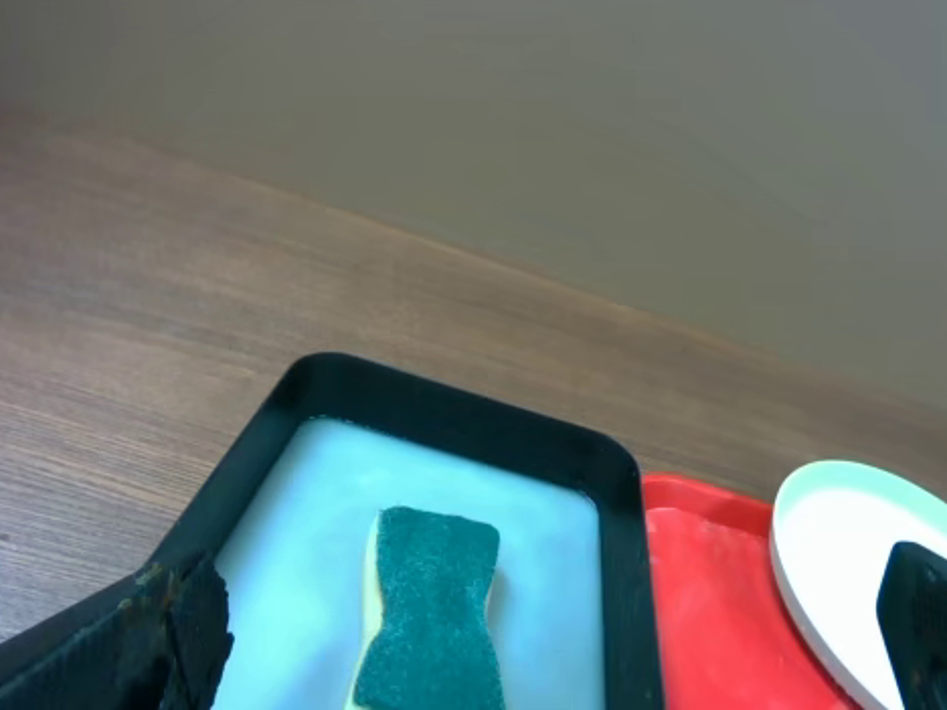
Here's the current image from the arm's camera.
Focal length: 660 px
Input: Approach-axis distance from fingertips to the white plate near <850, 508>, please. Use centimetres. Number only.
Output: 25.9
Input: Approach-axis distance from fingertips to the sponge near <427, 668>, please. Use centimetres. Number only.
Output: 8.4
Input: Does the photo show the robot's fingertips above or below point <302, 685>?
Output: above
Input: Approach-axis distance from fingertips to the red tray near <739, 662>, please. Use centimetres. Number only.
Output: 14.4
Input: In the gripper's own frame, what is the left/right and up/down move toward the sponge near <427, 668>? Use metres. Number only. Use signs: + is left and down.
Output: +0.043, +0.128
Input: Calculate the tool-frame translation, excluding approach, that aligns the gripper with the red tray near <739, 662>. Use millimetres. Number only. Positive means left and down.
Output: -90, +200
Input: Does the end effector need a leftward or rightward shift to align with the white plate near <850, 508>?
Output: right
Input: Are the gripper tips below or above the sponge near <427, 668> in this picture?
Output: above
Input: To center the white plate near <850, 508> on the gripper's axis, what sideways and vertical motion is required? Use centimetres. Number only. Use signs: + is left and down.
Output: -19.0, +20.3
